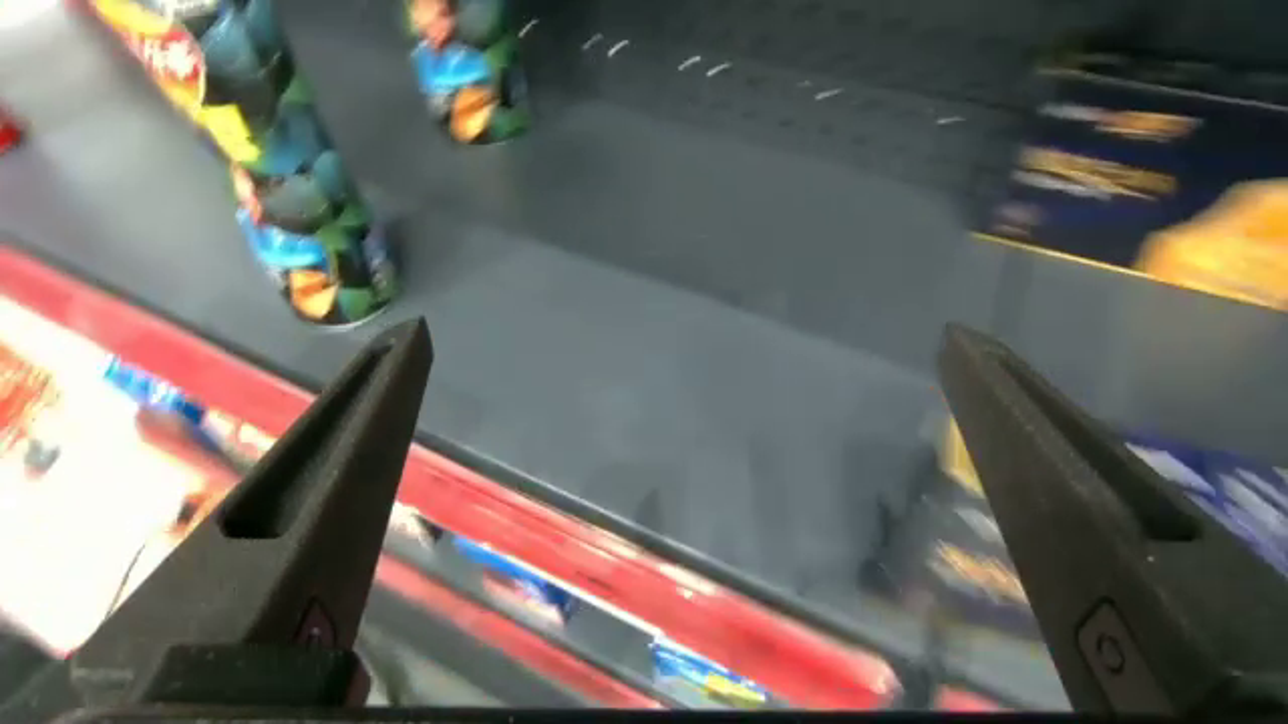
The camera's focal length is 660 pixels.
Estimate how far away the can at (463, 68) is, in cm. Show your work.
Physical span: about 6.5 cm
Endpoints: (418, 76), (517, 60)
Span in the image = sqrt((517 - 418)^2 + (76 - 60)^2) = 100 px
Distance = focal length * physical span / span in the image = 660 * 6.5 / 100 = 42.9 cm
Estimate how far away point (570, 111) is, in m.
0.462
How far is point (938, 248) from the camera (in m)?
0.372
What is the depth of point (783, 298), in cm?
36.0
